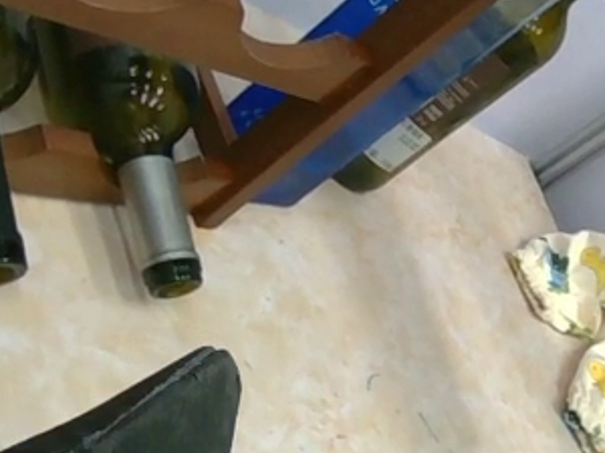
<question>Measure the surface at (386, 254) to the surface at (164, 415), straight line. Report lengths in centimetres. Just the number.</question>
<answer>55</answer>
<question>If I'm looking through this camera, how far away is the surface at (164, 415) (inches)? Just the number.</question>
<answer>5</answer>
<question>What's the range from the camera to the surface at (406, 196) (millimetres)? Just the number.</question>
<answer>748</answer>
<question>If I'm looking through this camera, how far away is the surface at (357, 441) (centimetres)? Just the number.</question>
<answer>53</answer>
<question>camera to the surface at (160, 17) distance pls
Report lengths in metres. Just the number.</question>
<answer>0.37</answer>
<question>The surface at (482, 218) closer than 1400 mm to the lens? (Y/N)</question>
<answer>Y</answer>
